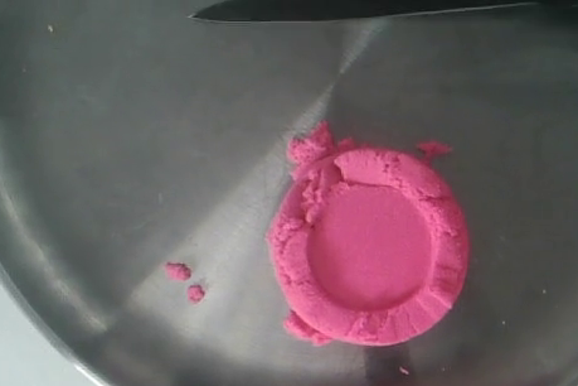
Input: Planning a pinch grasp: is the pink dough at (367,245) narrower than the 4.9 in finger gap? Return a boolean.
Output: True
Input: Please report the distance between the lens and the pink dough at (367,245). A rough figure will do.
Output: 19 cm
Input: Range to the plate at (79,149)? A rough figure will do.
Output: 22 cm
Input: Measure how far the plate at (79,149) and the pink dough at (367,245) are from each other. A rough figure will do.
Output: 11 cm
